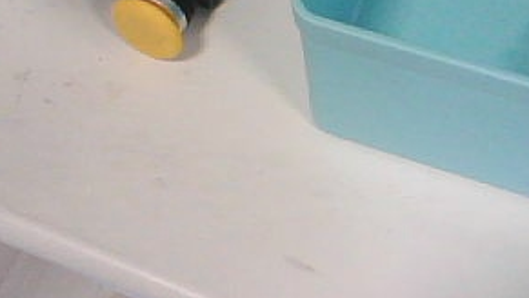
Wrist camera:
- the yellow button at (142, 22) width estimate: 3.7 centimetres
